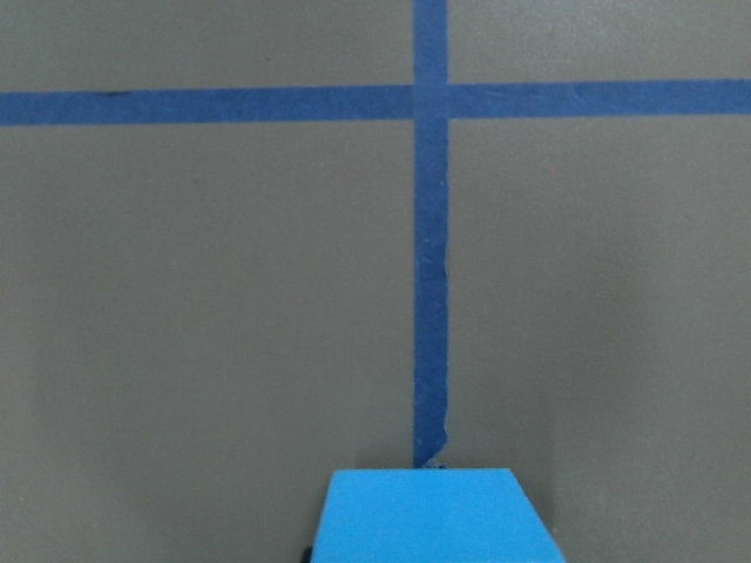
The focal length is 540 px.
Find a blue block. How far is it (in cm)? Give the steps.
Position in the image: (384, 515)
Edges: (322, 516), (538, 516)
Span in pixels = 538 - 322 = 216 px
Physical span: about 4.8 cm
Distance = focal length * physical span / span in pixels = 540 * 4.8 / 216 = 12.0 cm
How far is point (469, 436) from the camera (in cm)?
15.8
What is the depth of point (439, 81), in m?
0.157
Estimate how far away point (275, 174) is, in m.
0.160
